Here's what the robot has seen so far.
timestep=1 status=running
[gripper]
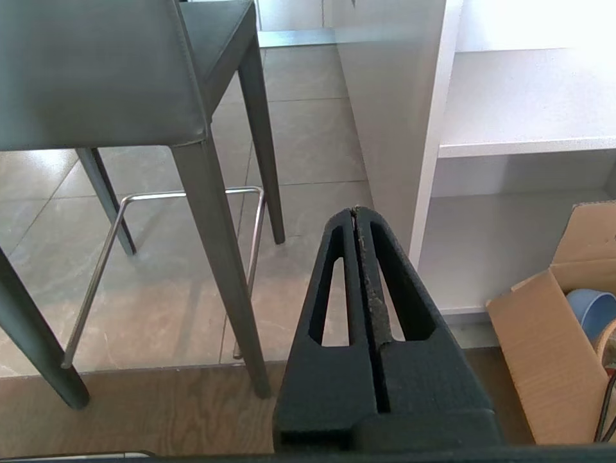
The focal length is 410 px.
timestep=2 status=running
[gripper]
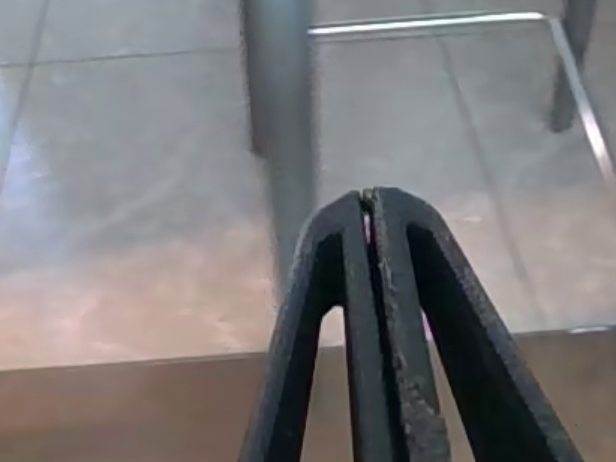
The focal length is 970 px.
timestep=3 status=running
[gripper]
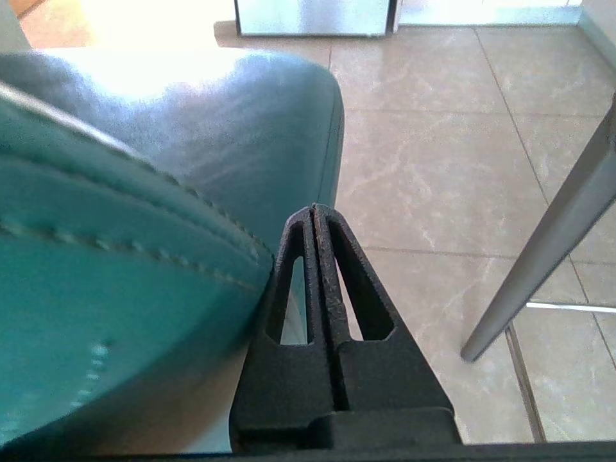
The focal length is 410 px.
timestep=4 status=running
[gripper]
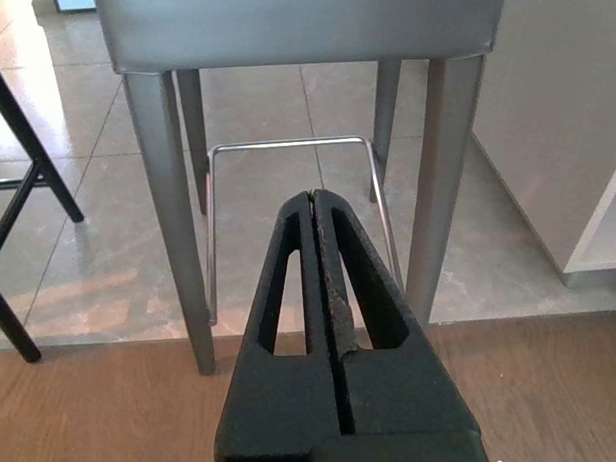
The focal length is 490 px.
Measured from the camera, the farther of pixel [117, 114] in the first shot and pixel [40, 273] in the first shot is pixel [40, 273] in the first shot.
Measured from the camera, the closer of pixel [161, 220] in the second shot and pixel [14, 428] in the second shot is pixel [14, 428] in the second shot.
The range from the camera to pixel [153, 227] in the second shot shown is 114 cm.
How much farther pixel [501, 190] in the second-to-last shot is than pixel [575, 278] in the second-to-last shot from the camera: 19 cm.
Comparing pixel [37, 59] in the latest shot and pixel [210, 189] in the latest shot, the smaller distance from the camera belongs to pixel [210, 189] in the latest shot.
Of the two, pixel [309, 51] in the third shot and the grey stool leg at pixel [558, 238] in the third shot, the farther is pixel [309, 51] in the third shot.
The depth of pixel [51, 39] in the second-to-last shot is 187 cm.
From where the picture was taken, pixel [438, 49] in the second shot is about 143 cm away.
